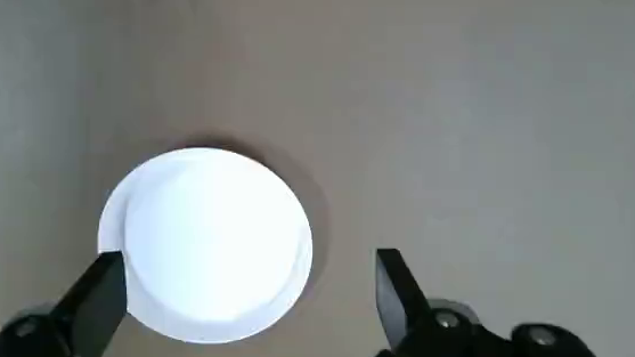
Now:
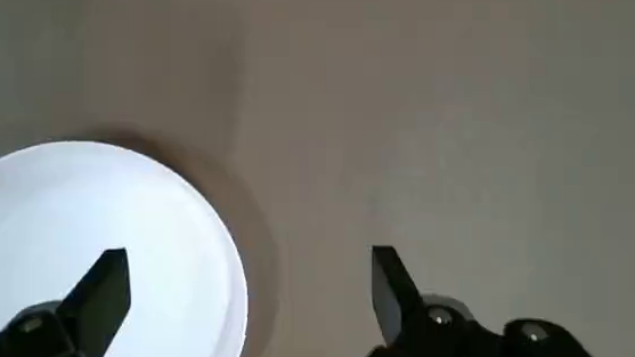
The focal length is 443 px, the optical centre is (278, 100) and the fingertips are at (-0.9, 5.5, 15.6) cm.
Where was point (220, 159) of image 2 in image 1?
[291, 153]
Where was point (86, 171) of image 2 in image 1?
[200, 167]
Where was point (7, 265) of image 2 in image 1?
[151, 232]
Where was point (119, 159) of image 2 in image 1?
[222, 158]
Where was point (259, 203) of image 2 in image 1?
[319, 182]
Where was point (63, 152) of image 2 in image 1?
[183, 156]
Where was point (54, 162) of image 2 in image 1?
[178, 163]
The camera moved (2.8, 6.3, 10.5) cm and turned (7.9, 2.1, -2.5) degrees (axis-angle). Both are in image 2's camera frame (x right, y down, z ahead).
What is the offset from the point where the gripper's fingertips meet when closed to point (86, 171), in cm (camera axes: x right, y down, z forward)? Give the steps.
In image 1: (200, 167)
Lens distortion: small
With the camera's turn undone = (200, 167) rotated by (-7.9, -2.1, 2.5) degrees = (176, 228)
Disparity in x = 176 - 86 = 90 px
Pixels from centre = 176 - 278 = -102 px
Depth = (focal length · move right - pixels from centre · move ahead) / disparity = (443 · 2.8 - (-102) · 10.5) / 90 = (1240.4 - (-1071)) / 90 = 2311.4 / 90 = 25.7 cm
Right of the camera = (x - centre x) · depth / focal length = (86 - 278) · 25.7 / 443 = -11.1 cm
Down from the camera = (y - centre y) · depth / focal length = (171 - 100) · 25.7 / 443 = 4.1 cm
From the fingertips = (right, down, depth) - fingertips = (-11.1, 4.1, 25.7) - (-0.9, 5.5, 15.6) = (-10.2, -1.4, 10.1) cm
Between the fingers? no
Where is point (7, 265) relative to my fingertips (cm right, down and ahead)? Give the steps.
In image 1: (151, 232)
Lens distortion: small
With the camera's turn undone = (151, 232) rotated by (-7.9, -2.1, 2.5) degrees = (119, 297)
Disparity in x = 119 - 7 = 112 px
Pixels from centre = 119 - 278 = -159 px
Depth = (focal length · move right - pixels from centre · move ahead) / disparity = (443 · 2.8 - (-159) · 10.5) / 112 = (1240.4 - (-1669.5)) / 112 = 2909.9 / 112 = 26.0 cm
Right of the camera ≈ -16.1 cm
Down from the camera ≈ 9.8 cm
From the fingertips = (right, down, depth) - fingertips = (-16.1, 9.8, 26.0) - (-0.9, 5.5, 15.6) = (-15.2, 4.3, 10.4) cm
Between the fingers? no
